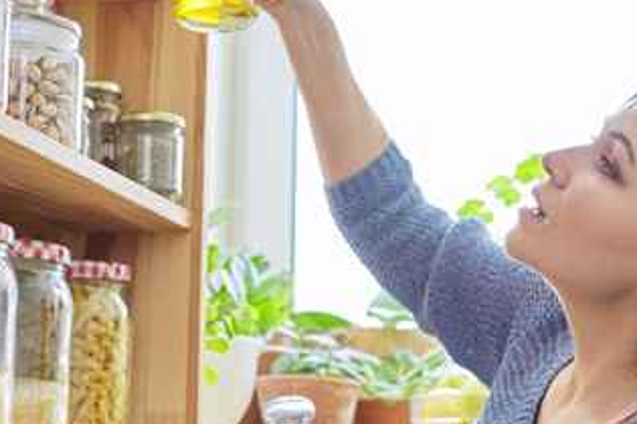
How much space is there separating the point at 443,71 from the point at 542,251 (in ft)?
3.56

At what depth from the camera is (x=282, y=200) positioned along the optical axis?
2.34 metres

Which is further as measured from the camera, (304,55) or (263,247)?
(263,247)

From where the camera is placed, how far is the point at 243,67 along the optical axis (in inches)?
94.0

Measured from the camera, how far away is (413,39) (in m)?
2.36

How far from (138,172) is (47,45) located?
0.20 m

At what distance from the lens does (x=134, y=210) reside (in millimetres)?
1428

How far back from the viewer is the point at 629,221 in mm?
1268

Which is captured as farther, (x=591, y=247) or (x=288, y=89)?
(x=288, y=89)

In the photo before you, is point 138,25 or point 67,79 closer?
point 67,79

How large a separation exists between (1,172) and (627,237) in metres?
0.54

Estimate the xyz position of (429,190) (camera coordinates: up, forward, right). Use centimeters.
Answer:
(3, 230, 17)

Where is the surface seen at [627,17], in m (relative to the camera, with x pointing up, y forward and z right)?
(0.30, 2.28, 0.47)

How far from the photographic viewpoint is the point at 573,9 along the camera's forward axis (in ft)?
7.54

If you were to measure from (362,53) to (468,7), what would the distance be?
0.18m

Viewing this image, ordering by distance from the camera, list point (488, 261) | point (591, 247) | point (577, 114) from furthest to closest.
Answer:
point (577, 114) > point (488, 261) > point (591, 247)

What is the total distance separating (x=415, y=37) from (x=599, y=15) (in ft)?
0.94

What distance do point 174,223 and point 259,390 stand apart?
21.5 inches

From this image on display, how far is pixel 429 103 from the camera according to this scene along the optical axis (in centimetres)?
233

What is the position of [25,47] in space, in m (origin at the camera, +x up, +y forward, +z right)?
(0.14, 1.27, -0.25)

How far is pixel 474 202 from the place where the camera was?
2.18m

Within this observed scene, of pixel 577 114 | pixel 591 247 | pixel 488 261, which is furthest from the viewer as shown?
pixel 577 114

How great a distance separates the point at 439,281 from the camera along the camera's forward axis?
1.50 m
